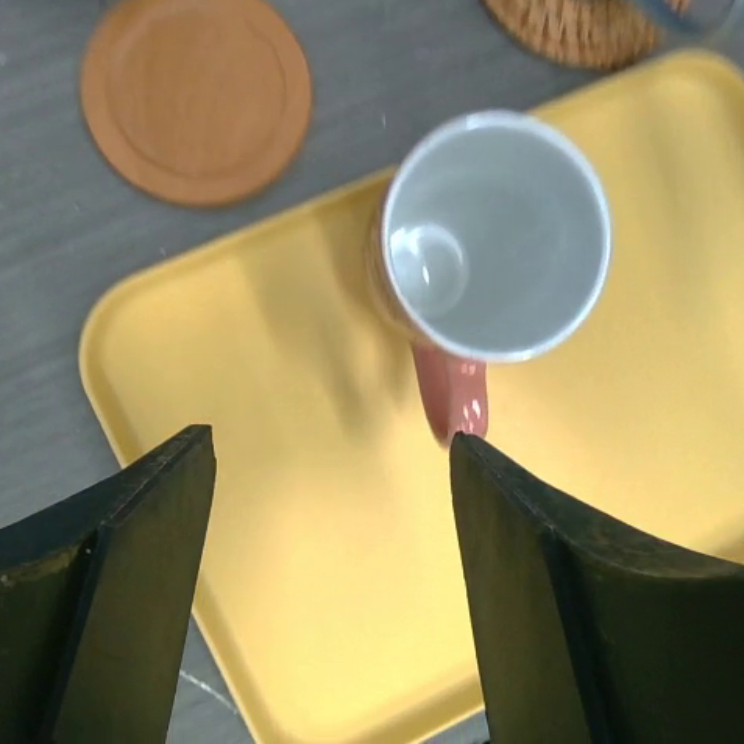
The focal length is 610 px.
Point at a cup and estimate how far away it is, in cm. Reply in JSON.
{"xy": [488, 248], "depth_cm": 23.0}
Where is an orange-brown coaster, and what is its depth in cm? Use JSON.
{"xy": [194, 80], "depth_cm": 23.9}
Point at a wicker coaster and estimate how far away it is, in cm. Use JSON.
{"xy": [604, 33], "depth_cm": 26.1}
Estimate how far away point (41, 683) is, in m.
0.066
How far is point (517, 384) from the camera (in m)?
0.265
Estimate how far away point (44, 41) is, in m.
0.237
